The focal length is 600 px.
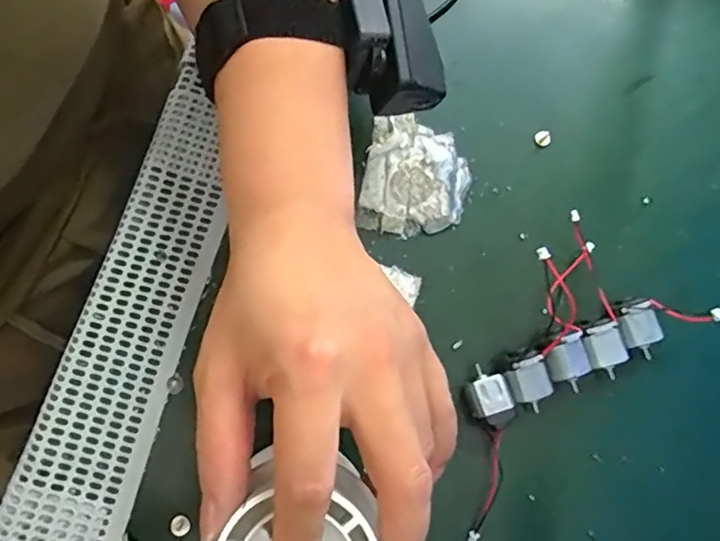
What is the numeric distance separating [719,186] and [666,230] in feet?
0.124

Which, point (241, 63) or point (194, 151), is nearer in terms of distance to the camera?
point (241, 63)

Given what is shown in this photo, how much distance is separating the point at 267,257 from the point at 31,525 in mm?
167

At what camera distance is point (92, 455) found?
0.267m

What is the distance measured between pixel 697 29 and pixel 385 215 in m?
0.218

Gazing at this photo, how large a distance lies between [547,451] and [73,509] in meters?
0.217

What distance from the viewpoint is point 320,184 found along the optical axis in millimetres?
224

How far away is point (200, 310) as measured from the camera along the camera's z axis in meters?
0.285

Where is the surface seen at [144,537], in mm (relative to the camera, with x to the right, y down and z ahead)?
(-95, 118, 262)

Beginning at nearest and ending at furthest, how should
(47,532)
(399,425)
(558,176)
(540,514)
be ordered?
1. (399,425)
2. (47,532)
3. (540,514)
4. (558,176)

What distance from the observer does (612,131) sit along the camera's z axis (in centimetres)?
32.5

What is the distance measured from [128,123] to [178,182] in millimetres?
49

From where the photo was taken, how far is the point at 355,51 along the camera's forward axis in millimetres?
246

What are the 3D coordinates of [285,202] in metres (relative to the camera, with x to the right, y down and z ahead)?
(-0.028, -0.025, 0.219)

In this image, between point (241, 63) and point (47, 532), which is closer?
point (241, 63)

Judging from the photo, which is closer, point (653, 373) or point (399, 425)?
point (399, 425)

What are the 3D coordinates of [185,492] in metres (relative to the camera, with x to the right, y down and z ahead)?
(-0.080, 0.100, 0.270)

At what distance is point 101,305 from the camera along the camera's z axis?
277 millimetres

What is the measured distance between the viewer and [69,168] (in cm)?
28.9

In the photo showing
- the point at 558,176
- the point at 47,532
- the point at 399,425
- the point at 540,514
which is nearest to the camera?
the point at 399,425

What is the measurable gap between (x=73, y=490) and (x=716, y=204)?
345 mm

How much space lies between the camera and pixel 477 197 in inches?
12.31

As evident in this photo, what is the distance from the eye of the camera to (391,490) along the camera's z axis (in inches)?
7.44
